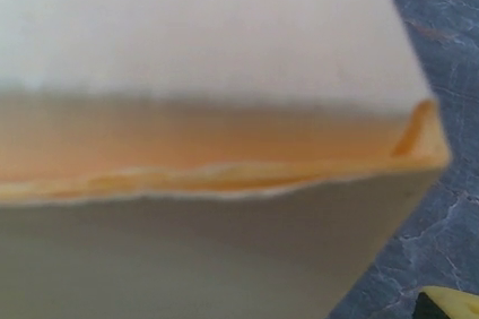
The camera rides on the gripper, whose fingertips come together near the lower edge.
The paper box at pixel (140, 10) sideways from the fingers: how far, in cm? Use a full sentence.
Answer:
The lateral shift required before the jaws line up with the paper box at pixel (140, 10) is 1.1 centimeters left.
